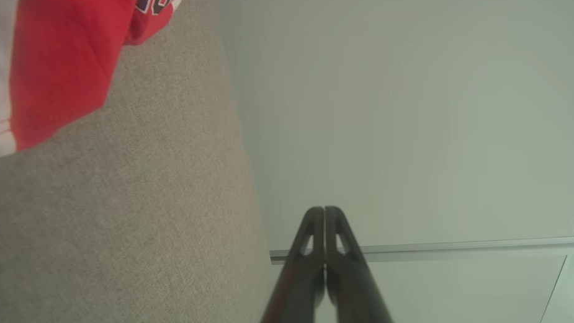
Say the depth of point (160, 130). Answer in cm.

Roughly 24.1 cm from the viewpoint.

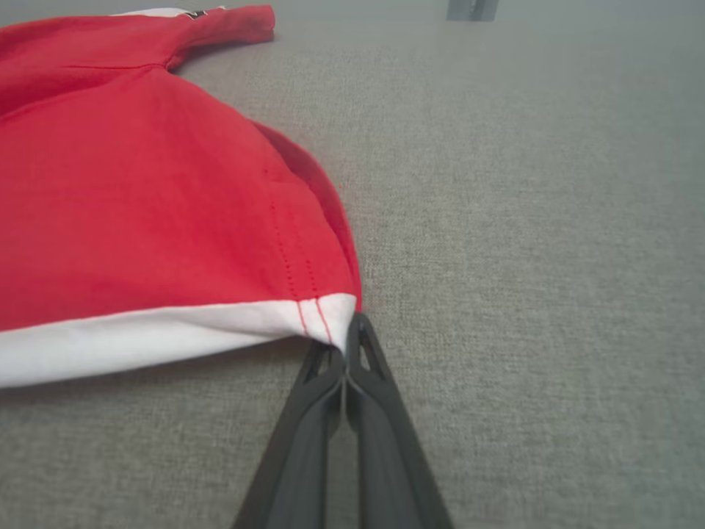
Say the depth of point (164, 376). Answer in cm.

Roughly 10.7 cm from the viewpoint.

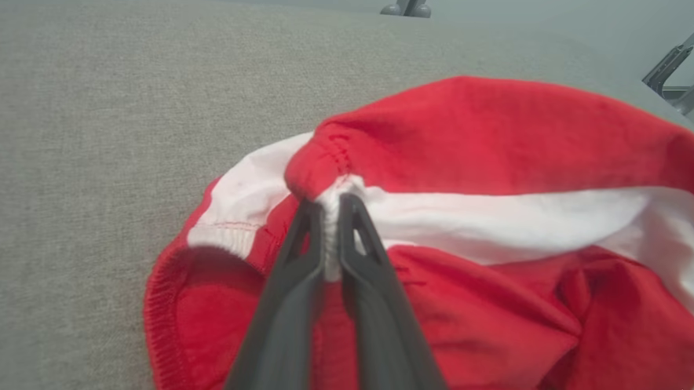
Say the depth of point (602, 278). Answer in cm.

Roughly 16.1 cm from the viewpoint.

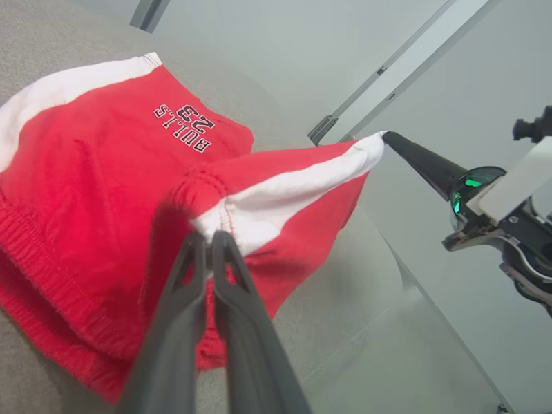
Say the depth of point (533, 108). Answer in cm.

Roughly 107.1 cm from the viewpoint.

